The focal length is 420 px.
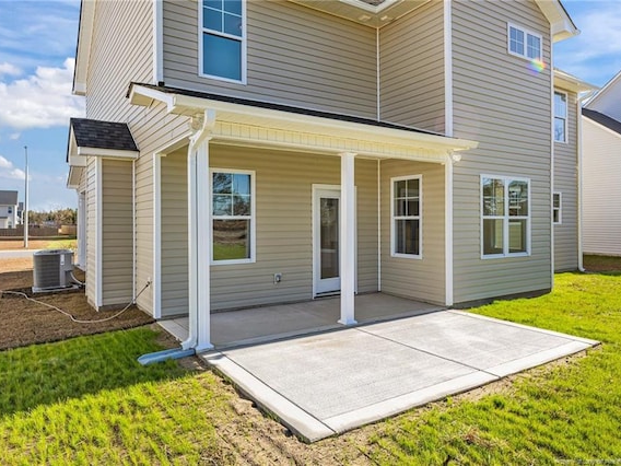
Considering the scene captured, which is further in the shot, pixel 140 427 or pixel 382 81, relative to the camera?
pixel 382 81

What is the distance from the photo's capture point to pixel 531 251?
9367 mm

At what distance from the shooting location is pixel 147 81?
7125 mm

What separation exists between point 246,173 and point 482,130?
482 cm

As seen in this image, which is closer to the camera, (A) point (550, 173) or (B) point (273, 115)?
(B) point (273, 115)

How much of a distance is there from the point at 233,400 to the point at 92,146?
579 centimetres

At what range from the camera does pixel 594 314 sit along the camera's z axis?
23.5 ft

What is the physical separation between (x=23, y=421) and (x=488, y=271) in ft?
25.6

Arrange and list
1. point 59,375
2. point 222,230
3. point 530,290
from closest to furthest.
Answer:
point 59,375 → point 222,230 → point 530,290

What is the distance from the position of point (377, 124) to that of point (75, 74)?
10710 mm

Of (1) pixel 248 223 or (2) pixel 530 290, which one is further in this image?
(2) pixel 530 290

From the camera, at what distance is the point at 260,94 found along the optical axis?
7.83 m

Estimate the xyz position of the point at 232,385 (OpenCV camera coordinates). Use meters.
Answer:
(-0.79, 1.55, 4.33)

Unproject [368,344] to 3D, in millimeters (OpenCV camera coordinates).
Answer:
(781, 1478, 5605)

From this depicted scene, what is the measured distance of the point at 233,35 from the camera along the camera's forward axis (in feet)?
24.9

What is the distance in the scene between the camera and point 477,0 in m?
8.28

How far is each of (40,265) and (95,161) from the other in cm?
349

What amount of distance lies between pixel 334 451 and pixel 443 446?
2.64ft

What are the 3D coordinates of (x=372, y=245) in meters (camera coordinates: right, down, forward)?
(1.37, 0.28, 9.30)

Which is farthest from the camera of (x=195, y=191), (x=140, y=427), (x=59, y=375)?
(x=195, y=191)

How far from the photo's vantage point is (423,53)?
836 cm

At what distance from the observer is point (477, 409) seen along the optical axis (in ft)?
12.0

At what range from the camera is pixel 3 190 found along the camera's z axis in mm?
59529
